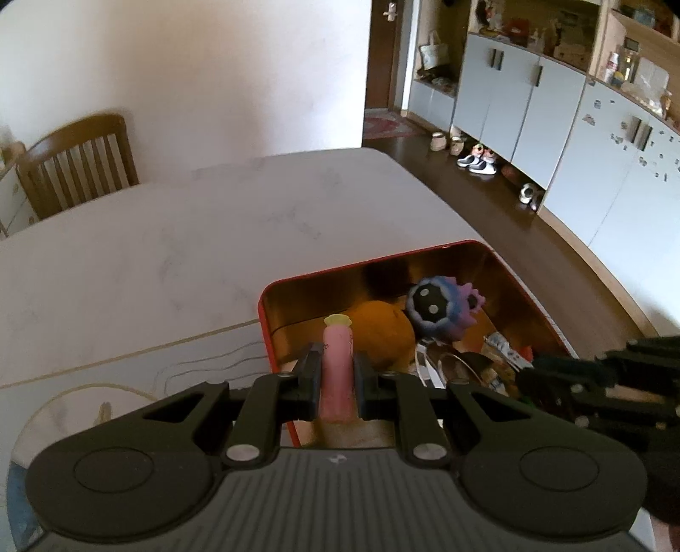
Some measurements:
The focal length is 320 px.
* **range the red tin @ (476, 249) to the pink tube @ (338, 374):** 17 cm.
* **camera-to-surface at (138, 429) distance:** 6 cm.
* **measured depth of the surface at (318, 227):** 34 cm.
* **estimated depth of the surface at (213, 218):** 34 cm.
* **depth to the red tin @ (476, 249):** 24 cm.
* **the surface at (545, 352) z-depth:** 19 cm.
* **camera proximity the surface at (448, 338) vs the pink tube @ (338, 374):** The pink tube @ (338, 374).
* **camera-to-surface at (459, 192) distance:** 180 cm.
